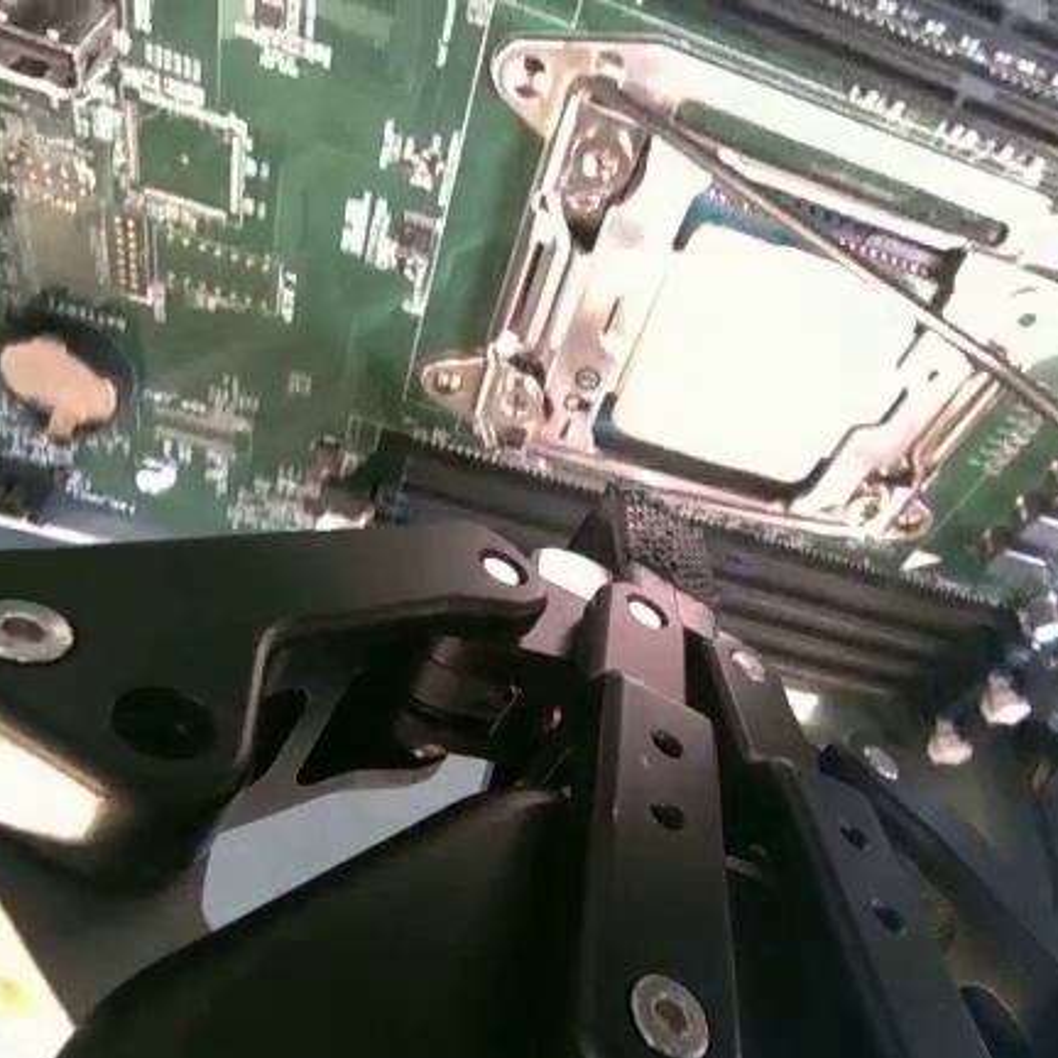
Edge to edge, how wide is the cpu? Roughly is fine. -> approximately 0.04m
How far back from the lens is the thin metal locking lever? Roughly is fine. -> approximately 0.16m
Tell me the distance between the cpu at (765, 356) and the thin metal locking lever at (1005, 373). Roughly is fine. -> approximately 0.04m
